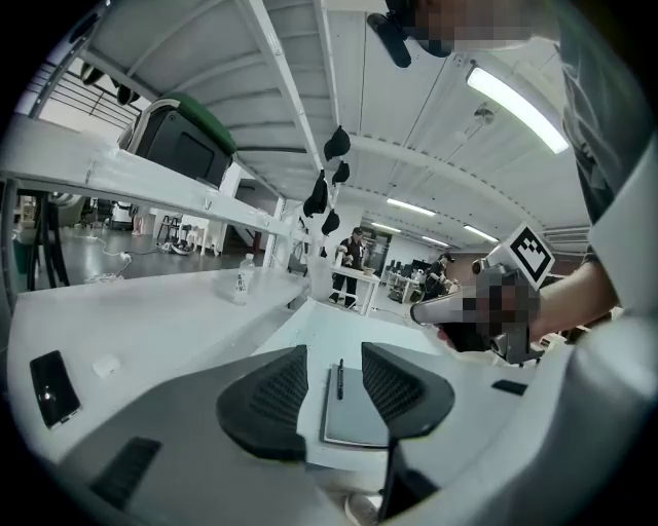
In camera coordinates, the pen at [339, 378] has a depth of 33 centimeters.
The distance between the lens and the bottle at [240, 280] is 59 centimeters.
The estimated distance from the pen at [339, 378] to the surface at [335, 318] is 40 centimeters.
